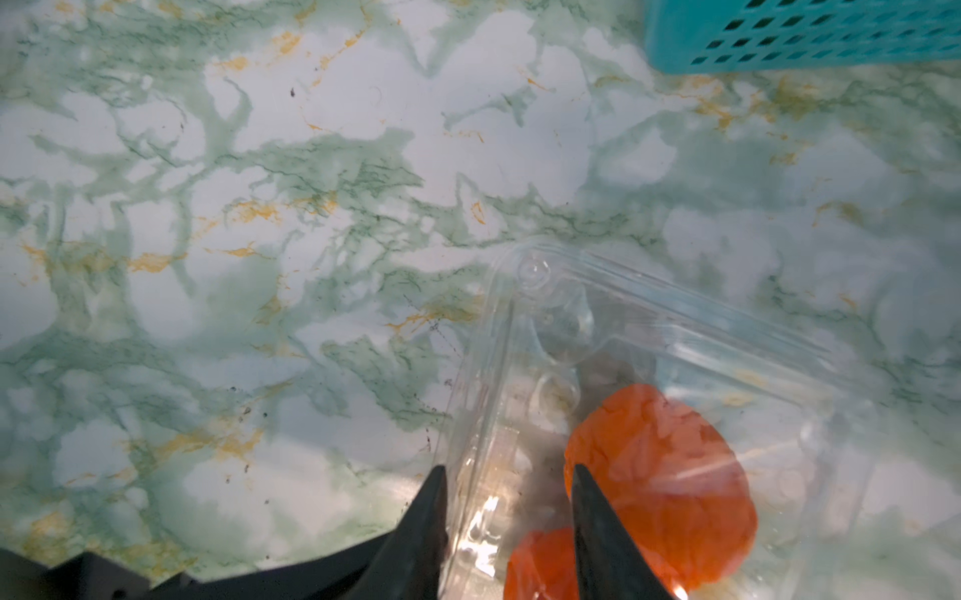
claw alignment to the teal basket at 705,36: 0.084 m to the right; 0.115 m up
the container at 585,328 lateral side relative to the gripper: Right
end effector approach distance the container at 585,328: 0.090 m
the teal basket distance along gripper axis: 0.105 m
